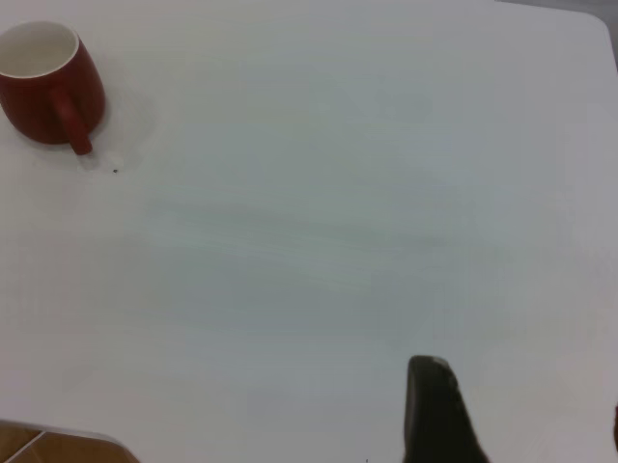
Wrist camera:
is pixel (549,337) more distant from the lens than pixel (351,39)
no
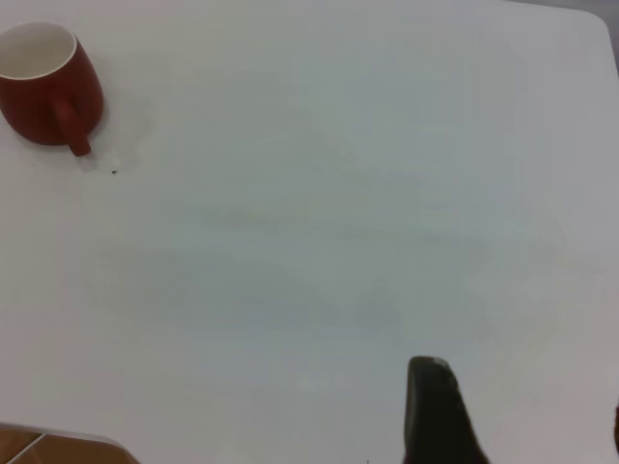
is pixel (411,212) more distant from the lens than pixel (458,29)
no
